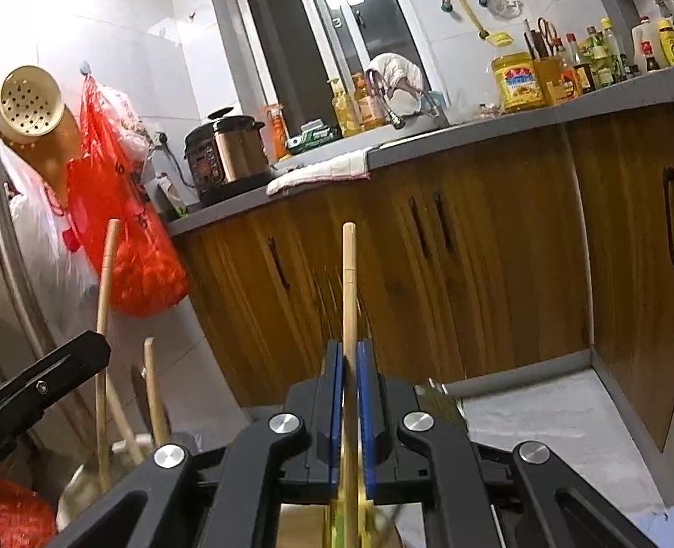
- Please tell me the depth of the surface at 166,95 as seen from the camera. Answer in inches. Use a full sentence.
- From the viewpoint of this photo, the surface at 166,95 is 48 in away.
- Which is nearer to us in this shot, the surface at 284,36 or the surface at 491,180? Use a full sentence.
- In the depth comparison of the surface at 284,36 and the surface at 491,180, the closer one is the surface at 491,180.
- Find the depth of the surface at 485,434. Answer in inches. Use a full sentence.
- The distance between the camera and the surface at 485,434 comes out to 35 in.
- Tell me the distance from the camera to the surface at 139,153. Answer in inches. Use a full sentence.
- The scene depth at the surface at 139,153 is 33 in.
